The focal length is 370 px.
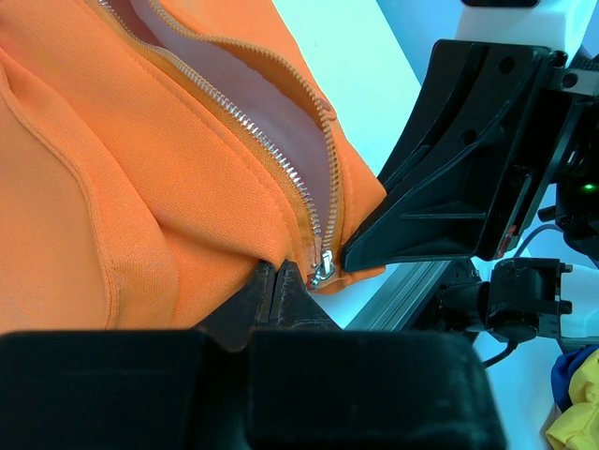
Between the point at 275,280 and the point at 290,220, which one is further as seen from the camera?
the point at 290,220

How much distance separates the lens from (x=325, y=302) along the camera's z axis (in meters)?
0.397

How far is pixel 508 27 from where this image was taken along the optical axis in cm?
17.3

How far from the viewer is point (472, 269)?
1.827 ft

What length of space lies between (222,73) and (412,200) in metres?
0.103

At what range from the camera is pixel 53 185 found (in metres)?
0.159

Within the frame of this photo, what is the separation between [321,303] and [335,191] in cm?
25.9

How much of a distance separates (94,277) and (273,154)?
3.47 inches

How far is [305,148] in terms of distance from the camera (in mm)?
156

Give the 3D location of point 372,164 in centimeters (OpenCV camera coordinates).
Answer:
(10.5, -8.4, 48.5)

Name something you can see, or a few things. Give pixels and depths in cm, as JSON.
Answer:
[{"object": "silver zipper slider", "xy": [323, 267], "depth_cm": 16.1}]

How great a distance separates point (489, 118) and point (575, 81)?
38 millimetres

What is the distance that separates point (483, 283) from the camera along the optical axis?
1.505 feet

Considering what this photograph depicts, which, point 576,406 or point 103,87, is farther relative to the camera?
point 576,406

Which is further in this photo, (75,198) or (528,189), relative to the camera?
(528,189)

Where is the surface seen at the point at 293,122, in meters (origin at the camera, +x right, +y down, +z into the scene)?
(0.000, -0.045, 0.157)

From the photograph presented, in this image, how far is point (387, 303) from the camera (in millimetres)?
458

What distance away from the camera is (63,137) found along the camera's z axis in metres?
0.159
